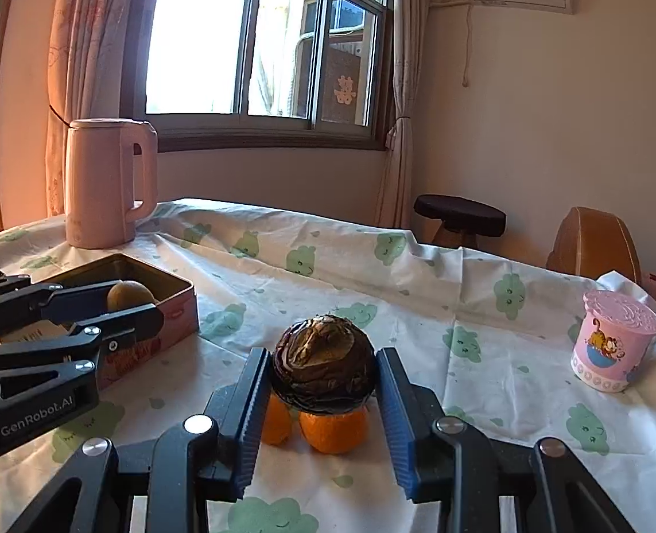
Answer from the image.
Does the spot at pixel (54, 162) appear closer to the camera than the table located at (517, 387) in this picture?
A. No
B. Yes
A.
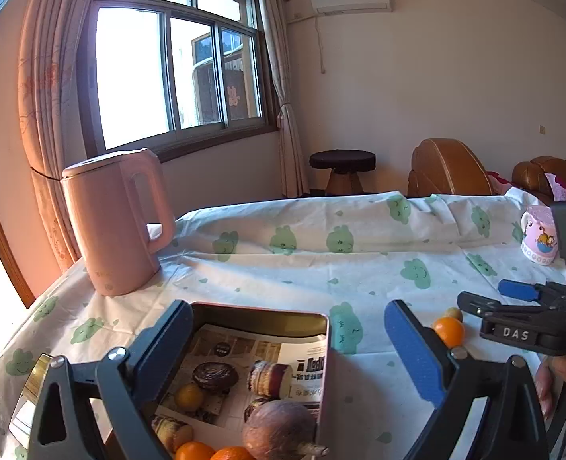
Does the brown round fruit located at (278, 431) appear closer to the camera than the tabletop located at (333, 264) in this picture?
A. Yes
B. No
A.
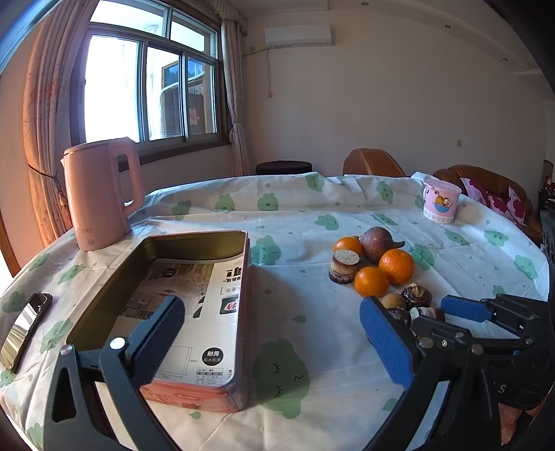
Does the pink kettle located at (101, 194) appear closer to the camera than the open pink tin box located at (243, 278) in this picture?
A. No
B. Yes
A.
